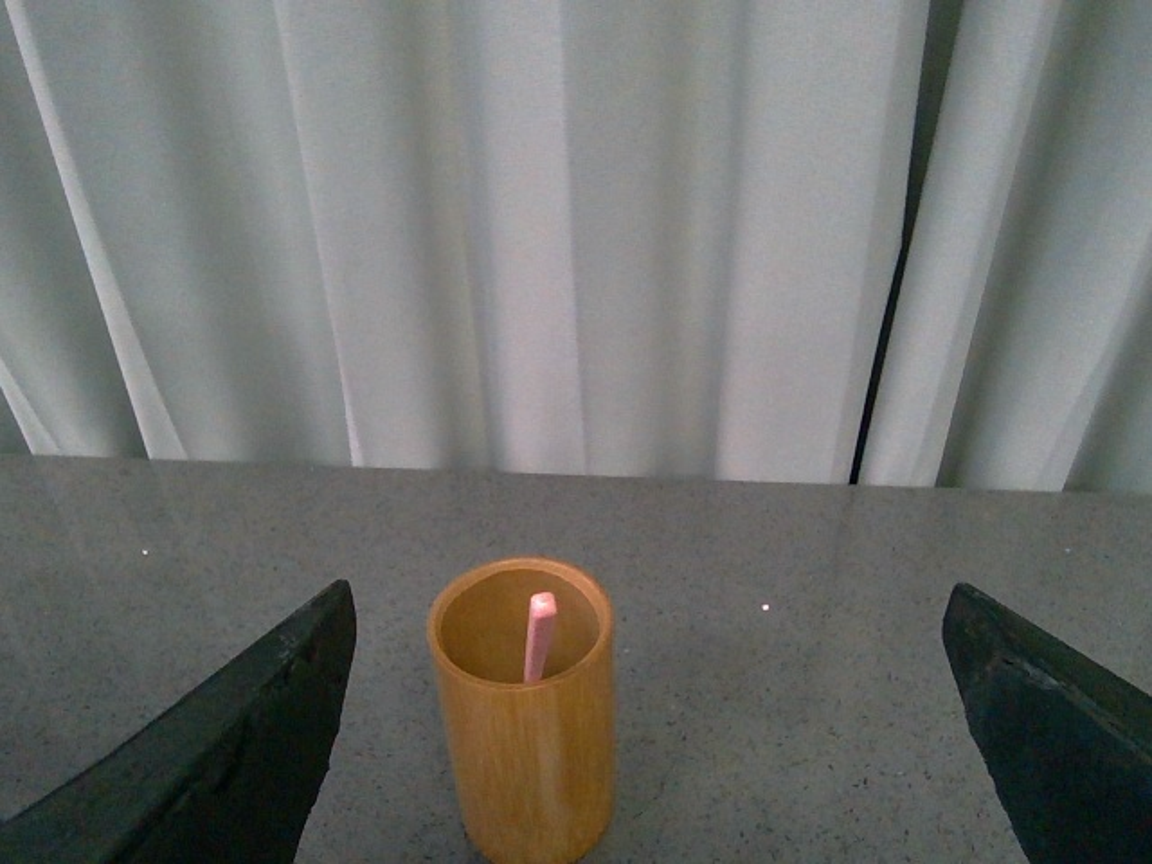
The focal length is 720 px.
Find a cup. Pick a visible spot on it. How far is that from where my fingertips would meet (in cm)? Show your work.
Where the fingertips would meet: pixel (633, 601), depth ≈ 10.0 cm
Cup: pixel (530, 746), depth ≈ 29.4 cm
Ahead = object depth - fingertip depth = 29.4 - 10.0 = 19.4 cm
Right of the fingertips ≈ -2.7 cm
Down from the fingertips ≈ 10.3 cm
Distance = √(ahead² + right² + down²) = √(19.4² + (-2.7)² + 10.3²) = 22.1 cm
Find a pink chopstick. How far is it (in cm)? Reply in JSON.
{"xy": [542, 607], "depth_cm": 21.1}
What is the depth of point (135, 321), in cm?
59.6
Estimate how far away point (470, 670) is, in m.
0.344
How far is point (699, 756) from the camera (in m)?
0.394
